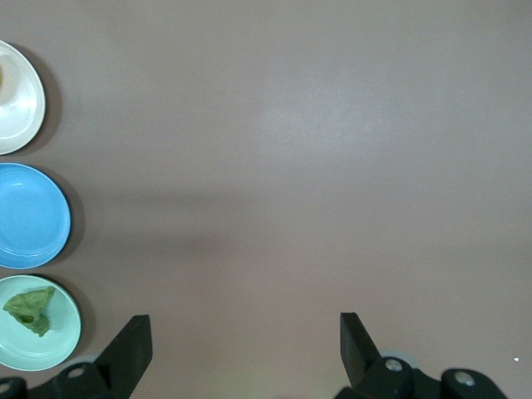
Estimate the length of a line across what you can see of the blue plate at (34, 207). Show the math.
Real span ≈ 18.4 cm
Edges: (35, 169), (35, 266)
Apparent span = 266 − 169 = 97 px
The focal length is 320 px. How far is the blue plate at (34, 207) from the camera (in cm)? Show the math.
Depth = focal length × real span ÷ apparent span = 320 × 18.4 ÷ 97 = 60.7 cm
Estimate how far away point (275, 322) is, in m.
0.651
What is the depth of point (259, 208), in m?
0.615
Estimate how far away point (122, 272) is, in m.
0.629
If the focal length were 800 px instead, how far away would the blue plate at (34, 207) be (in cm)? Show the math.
Depth = focal length × real span ÷ apparent span = 800 × 18.4 ÷ 97 = 151.8 cm
